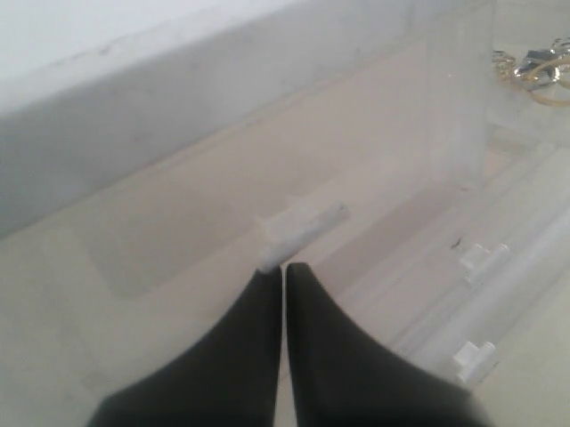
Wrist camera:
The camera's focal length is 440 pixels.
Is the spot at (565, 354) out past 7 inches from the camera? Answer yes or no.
Yes
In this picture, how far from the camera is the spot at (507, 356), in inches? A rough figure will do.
Roughly 11 inches from the viewpoint.
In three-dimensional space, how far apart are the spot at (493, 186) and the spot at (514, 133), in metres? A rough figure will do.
About 0.10 metres apart.
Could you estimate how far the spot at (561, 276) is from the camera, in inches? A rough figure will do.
Around 12 inches.
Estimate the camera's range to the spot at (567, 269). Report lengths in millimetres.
The spot at (567, 269) sits about 319 millimetres away.
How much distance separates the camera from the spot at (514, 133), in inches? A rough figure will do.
18 inches or so.
